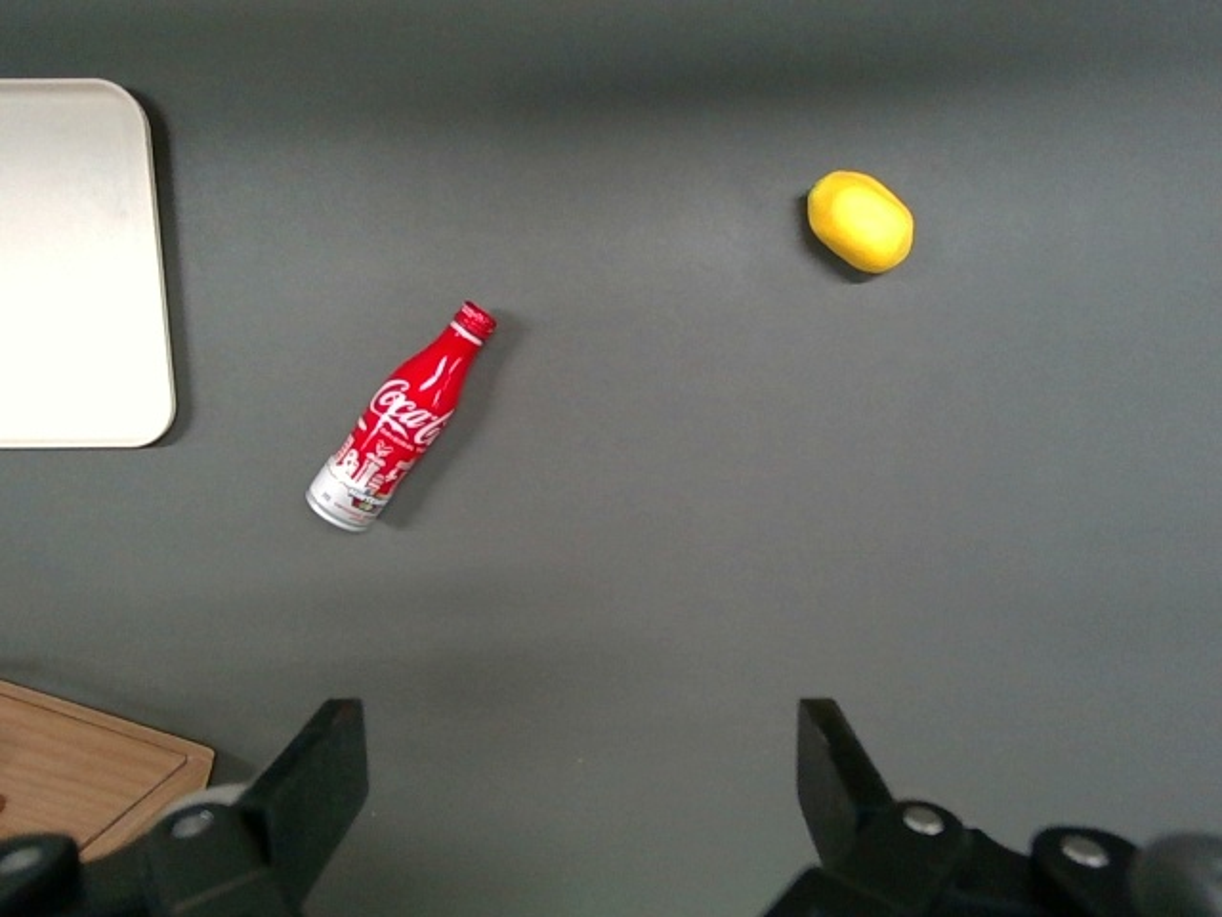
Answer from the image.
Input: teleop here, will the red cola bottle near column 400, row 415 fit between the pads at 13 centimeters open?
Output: Yes
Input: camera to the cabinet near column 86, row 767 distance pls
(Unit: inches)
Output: 22.1
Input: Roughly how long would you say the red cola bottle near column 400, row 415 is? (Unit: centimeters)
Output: 20.2
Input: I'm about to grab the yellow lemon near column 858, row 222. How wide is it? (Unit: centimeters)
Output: 5.8
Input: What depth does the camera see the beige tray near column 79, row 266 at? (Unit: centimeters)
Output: 55.8
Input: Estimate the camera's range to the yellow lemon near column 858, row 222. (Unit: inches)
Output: 20.3
